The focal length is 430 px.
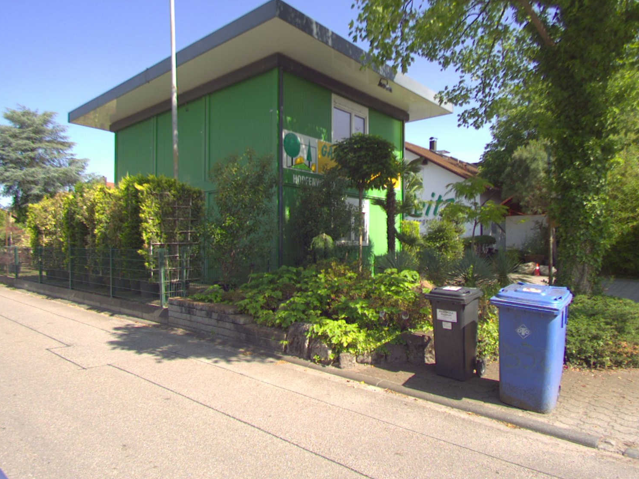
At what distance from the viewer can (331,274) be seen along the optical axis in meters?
7.12

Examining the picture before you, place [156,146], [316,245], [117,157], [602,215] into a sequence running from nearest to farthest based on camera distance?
[602,215] < [316,245] < [156,146] < [117,157]

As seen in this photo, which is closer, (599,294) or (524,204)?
(599,294)

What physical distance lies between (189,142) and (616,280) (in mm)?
10971

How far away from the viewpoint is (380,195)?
44.8ft

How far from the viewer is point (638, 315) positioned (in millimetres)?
5772

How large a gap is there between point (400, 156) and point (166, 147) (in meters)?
7.48

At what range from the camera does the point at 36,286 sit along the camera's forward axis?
1273 centimetres

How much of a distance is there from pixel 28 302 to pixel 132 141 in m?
6.77

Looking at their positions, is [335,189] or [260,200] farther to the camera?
[335,189]

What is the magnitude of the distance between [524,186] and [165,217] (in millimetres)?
14867

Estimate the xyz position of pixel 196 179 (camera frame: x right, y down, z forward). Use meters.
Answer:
(-3.61, -1.72, 12.52)

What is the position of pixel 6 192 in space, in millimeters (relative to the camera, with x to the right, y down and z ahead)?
(-35824, -5170, 47996)

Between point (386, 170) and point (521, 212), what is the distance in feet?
45.3

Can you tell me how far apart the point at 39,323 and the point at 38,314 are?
3.99ft

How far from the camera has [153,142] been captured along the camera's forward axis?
1418cm

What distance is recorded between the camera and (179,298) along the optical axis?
8.59 metres

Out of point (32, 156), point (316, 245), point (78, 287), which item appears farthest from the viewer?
point (32, 156)

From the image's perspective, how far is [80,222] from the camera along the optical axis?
1080 centimetres

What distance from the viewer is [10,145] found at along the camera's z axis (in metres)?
49.3

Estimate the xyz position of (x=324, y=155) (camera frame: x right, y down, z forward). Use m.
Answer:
(0.11, -2.21, 11.58)

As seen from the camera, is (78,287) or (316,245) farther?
(78,287)

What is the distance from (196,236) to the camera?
9.01 meters
